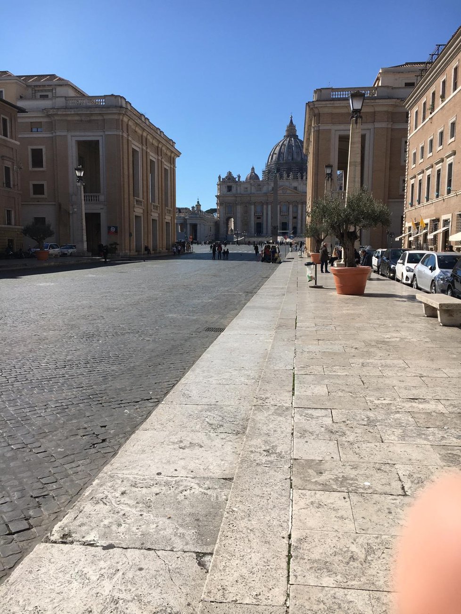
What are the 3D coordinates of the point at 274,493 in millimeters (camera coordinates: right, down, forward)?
(253, 1072, 2908)

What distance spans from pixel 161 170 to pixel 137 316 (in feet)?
174

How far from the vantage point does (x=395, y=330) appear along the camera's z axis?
826 centimetres

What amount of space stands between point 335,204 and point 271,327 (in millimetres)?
6989

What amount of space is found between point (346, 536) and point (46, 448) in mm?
2355

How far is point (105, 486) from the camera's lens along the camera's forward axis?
10.2 feet

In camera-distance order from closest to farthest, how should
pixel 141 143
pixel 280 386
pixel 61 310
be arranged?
pixel 280 386 < pixel 61 310 < pixel 141 143

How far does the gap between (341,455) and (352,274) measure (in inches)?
419

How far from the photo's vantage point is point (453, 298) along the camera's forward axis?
9.66 metres

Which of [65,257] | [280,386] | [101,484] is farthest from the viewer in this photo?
[65,257]

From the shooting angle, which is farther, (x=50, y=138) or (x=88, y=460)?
(x=50, y=138)

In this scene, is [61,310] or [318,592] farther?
[61,310]

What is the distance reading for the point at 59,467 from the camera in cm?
349

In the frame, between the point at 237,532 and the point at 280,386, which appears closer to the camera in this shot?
the point at 237,532

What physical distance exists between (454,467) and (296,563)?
1.44 metres

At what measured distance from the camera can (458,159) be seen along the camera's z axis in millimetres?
25219

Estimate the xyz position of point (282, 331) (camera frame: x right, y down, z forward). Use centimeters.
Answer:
(84, 40, 823)

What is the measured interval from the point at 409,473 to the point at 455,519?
1.04 m

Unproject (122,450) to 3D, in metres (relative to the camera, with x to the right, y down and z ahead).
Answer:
(-0.78, 1.04, 3.68)

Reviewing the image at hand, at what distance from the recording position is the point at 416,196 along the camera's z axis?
3434 centimetres

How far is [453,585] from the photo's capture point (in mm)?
1734

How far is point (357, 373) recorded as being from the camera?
5.54m

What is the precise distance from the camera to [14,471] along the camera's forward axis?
3422 mm
